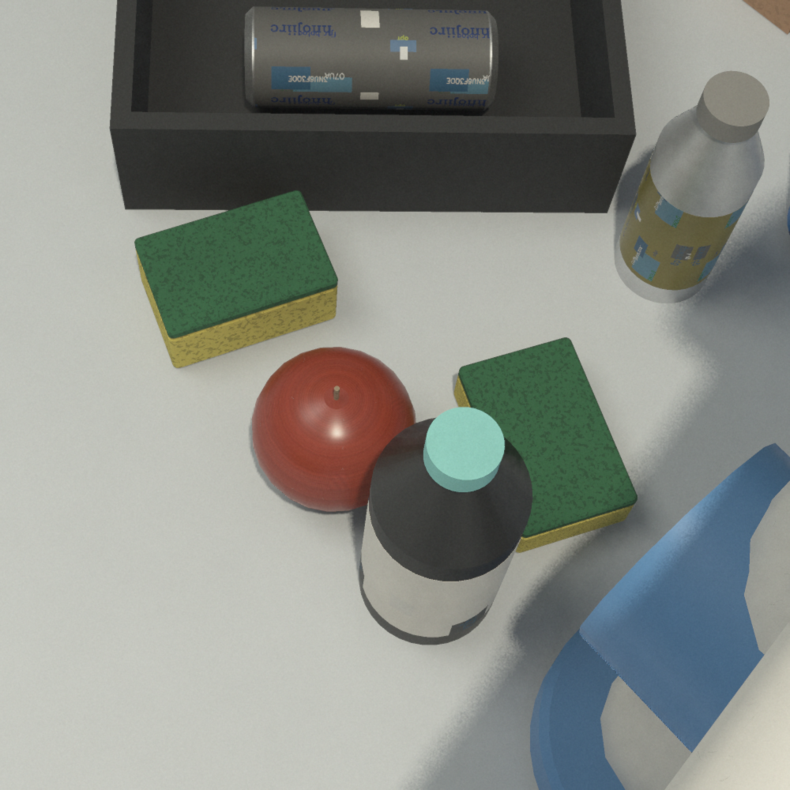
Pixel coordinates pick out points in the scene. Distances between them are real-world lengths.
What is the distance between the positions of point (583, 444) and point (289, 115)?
216 mm

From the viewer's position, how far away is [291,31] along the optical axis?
0.778 meters

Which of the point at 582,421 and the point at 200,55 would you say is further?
the point at 200,55

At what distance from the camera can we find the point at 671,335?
0.782 metres

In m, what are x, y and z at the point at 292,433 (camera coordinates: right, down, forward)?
(-0.046, 0.017, 0.674)

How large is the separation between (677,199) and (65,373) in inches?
12.37

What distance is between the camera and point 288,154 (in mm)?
749

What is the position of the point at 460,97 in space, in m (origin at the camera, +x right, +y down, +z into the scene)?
(0.035, -0.159, 0.796)

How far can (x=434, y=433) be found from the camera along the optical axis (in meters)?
0.565

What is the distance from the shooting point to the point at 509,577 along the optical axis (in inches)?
28.40

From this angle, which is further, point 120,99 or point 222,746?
point 120,99

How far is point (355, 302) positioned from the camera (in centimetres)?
77.8

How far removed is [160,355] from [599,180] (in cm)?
24.6

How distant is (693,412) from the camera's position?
76.4 centimetres

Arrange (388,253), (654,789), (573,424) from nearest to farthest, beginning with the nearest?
(654,789) → (573,424) → (388,253)

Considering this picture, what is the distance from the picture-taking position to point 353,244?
792 millimetres

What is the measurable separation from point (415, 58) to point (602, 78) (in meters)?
0.098
